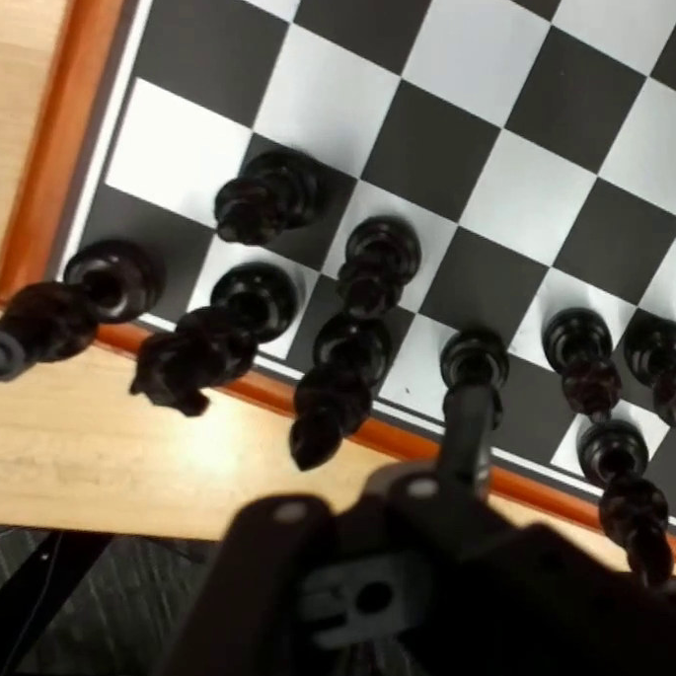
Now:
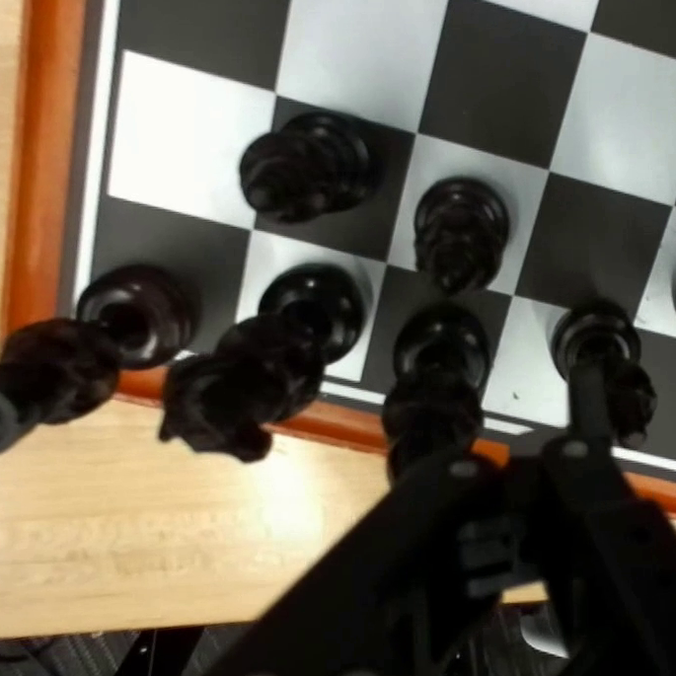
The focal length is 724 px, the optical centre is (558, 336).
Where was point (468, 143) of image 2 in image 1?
[398, 193]
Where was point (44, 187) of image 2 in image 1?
[53, 167]
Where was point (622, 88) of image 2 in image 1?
[522, 173]
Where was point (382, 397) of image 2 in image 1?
[300, 375]
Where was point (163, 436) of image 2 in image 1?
[132, 391]
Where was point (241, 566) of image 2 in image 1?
[161, 491]
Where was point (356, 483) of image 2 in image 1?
[269, 438]
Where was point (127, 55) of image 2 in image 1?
[139, 81]
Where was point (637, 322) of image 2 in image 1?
[509, 349]
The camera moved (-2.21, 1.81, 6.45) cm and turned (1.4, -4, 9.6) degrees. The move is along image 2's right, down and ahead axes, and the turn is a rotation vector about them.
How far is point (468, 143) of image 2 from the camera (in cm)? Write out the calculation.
In image 1: (398, 193)
Lens distortion: small
With the camera's turn undone = (398, 193) rotated by (-1.4, 4, -9.6) degrees = (431, 237)
Disparity in y = 237 - 143 = 94 px
Pixels from centre = 237 - 336 = -99 px
Depth = (focal length * move down - pixels from centre * move ahead) / disparity = (724 * 1.81 - (-99) * 6.45) / 94 = (1310.44 - (-638.55)) / 94 = 1948.99 / 94 = 20.7 cm
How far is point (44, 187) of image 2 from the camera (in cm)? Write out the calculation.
In image 1: (53, 167)
Lens distortion: small
With the camera's turn undone = (53, 167) rotated by (-1.4, 4, -9.6) degrees = (108, 271)
Disparity in y = 271 - 187 = 84 px
Pixels from centre = 271 - 336 = -65 px
Depth = (focal length * move down - pixels from centre * move ahead) / disparity = (724 * 1.81 - (-65) * 6.45) / 84 = (1310.44 - (-419.25)) / 84 = 1729.69 / 84 = 20.6 cm
